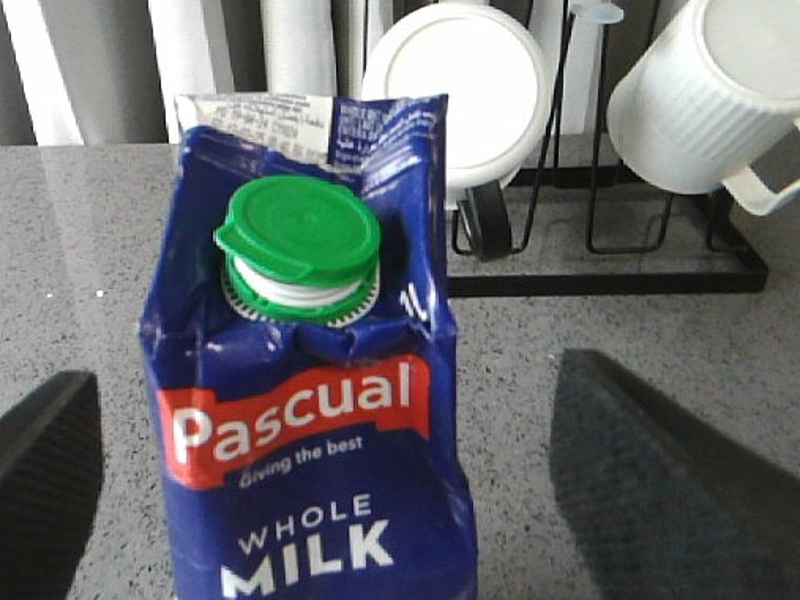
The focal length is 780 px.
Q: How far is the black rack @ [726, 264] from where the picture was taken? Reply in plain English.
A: Maybe 44.5 cm.
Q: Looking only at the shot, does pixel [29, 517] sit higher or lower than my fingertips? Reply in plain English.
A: Pixel [29, 517] is lower in the shot.
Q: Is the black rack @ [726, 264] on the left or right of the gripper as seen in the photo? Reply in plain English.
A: Right, that's it.
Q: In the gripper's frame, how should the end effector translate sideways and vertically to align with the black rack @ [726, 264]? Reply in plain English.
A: Go 22.1 cm right and 11.0 cm down.
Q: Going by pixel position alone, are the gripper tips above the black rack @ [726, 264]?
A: No.
